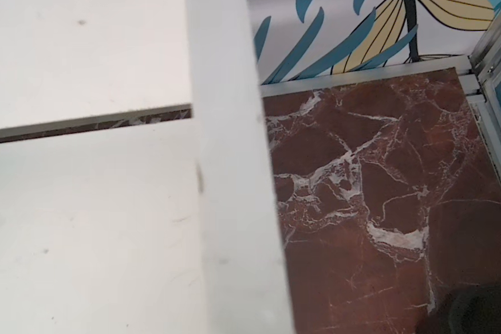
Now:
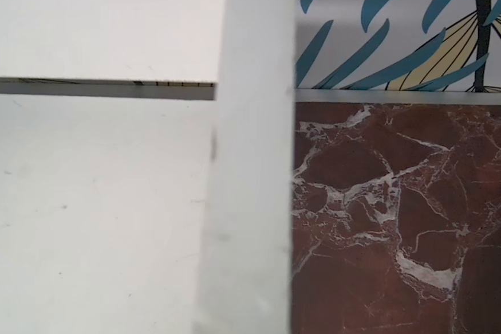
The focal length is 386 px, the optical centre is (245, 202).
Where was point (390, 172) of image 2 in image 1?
[348, 150]
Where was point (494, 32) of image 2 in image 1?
[419, 4]
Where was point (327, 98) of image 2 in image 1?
[278, 91]
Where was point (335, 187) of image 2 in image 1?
[300, 174]
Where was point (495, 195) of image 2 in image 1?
[446, 154]
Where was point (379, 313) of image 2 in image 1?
[361, 284]
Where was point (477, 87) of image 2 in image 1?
[413, 58]
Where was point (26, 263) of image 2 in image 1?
[14, 298]
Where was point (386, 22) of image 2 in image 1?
[320, 10]
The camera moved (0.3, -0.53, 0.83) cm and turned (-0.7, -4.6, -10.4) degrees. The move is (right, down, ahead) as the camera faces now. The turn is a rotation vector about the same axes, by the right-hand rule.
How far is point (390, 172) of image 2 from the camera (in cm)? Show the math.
Same point in image 1: (348, 150)
Lens distortion: small
Without the rotation = (348, 150) rotated by (0.7, 4.6, 10.4) degrees = (390, 167)
Parallax in y = 167 − 172 = -5 px, too small to triangulate
Estimated depth ≈ 44.1 cm
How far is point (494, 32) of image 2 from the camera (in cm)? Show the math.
Same point in image 1: (419, 4)
Lens distortion: small, but non-square pixels can throw off triangulation
Estimated depth ≈ 40.9 cm
